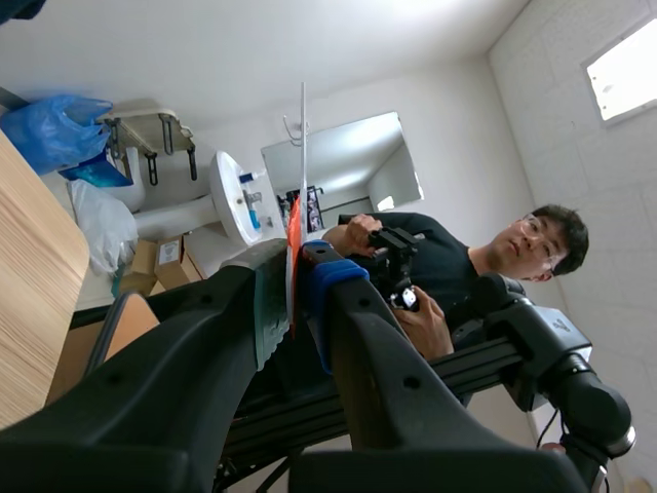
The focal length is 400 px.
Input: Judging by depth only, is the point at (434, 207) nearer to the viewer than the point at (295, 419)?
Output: no
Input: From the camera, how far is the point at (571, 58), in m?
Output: 1.74 metres
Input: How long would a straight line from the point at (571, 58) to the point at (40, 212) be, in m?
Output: 2.04 metres
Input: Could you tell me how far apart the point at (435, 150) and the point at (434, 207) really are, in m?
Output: 0.34 metres
